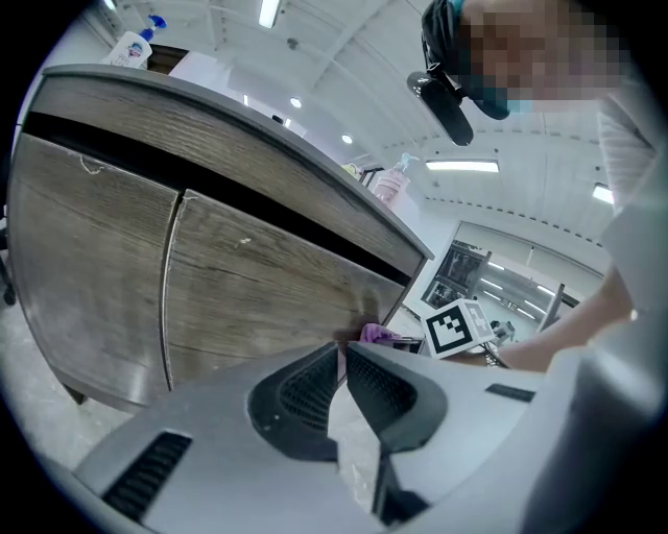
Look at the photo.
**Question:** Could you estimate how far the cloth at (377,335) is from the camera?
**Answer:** 287 mm

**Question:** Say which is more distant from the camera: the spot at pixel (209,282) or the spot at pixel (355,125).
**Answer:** the spot at pixel (355,125)

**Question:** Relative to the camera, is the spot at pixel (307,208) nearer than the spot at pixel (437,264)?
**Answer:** yep

